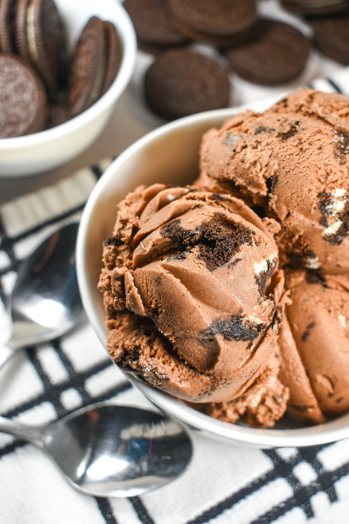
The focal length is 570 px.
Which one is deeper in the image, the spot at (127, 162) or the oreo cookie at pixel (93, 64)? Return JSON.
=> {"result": "oreo cookie at pixel (93, 64)"}
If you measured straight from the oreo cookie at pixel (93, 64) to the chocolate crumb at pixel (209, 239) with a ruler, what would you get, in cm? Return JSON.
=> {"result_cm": 11.9}
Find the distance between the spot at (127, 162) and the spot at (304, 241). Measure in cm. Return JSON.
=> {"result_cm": 6.9}
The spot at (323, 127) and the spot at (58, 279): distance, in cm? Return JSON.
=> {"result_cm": 12.2}
